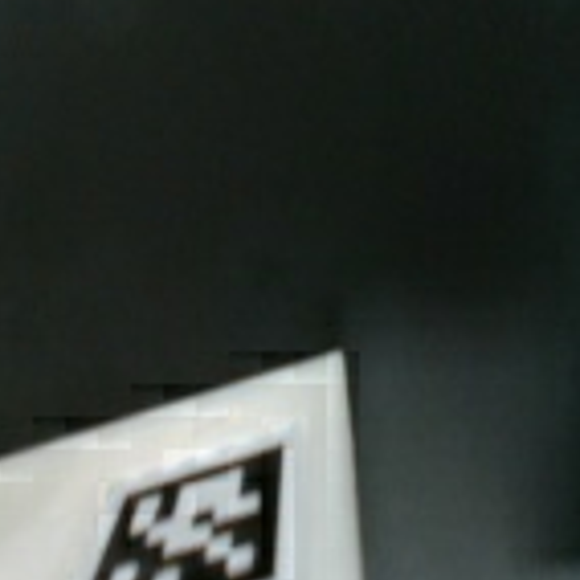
**Range to the spot at pixel (218, 259)? Roughly is fine.**
4 inches

**Depth reading at the spot at pixel (569, 222)? Roughly is fine.**
4 inches

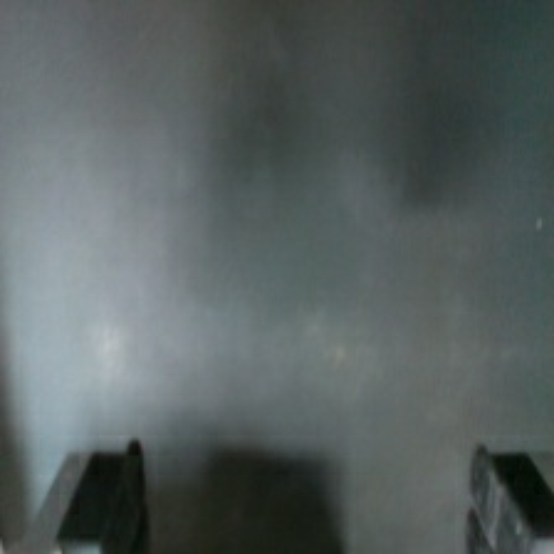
**Range to the spot at pixel (466, 157)? Roughly is fine.**
4 inches

**Depth reading at the spot at pixel (75, 387)? Roughly is fine.**
5 inches

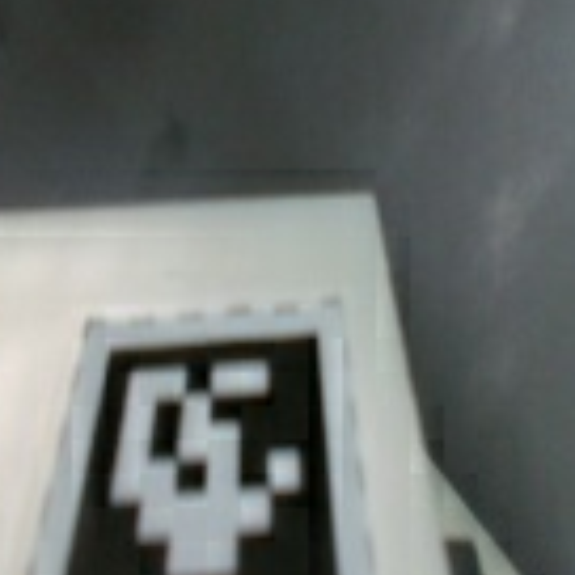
**Range to the spot at pixel (429, 441)? Roughly is fine.**
7 inches

**Depth reading at the spot at pixel (251, 112)? Roughly is fine.**
6 inches

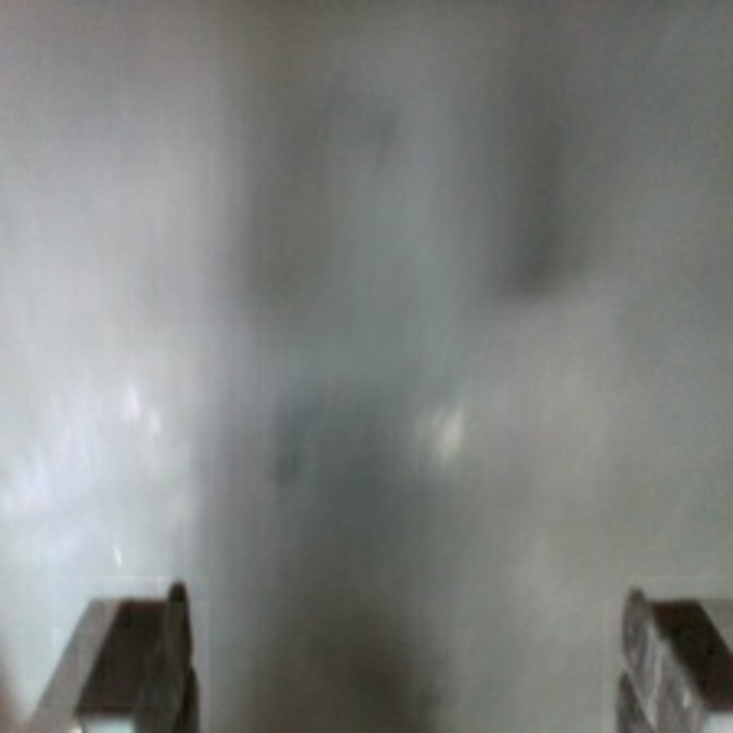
**Range to the spot at pixel (472, 305)? Roughly is fine.**
4 inches

**Depth reading at the spot at pixel (489, 456)? Roughly is fine.**
5 inches

